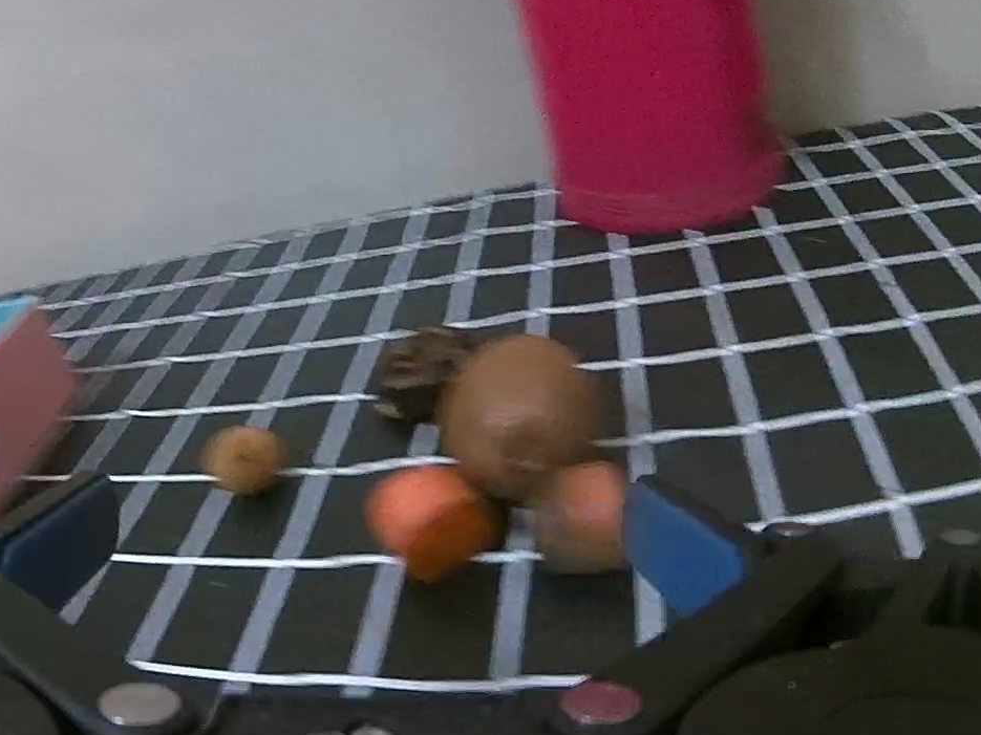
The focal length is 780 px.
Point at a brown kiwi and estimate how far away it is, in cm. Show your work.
Pixel: (521, 409)
Edge pixels: (455, 458), (580, 369)
Size in pixels = sqrt((580 - 455)^2 + (458 - 369)^2) = 153 px
True size ≈ 4.6 cm
Depth = focal length * true size / size in pixels = 780 * 4.6 / 153 = 23.5 cm
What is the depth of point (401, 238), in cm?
46.3
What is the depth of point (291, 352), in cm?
37.9
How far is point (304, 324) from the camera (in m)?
0.400
